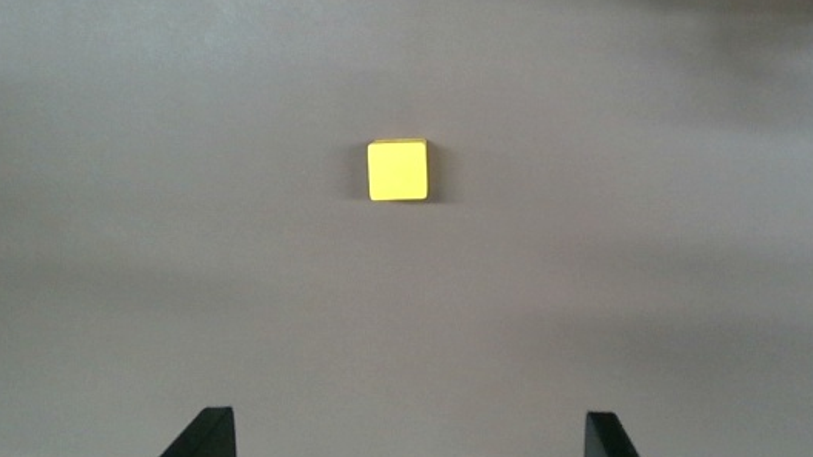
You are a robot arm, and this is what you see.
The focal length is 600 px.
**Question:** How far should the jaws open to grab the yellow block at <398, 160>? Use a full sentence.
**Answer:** Width-wise, the yellow block at <398, 160> comes in at 5.0 cm.

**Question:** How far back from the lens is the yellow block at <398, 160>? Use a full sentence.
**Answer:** The yellow block at <398, 160> is at a depth of 51.1 cm.

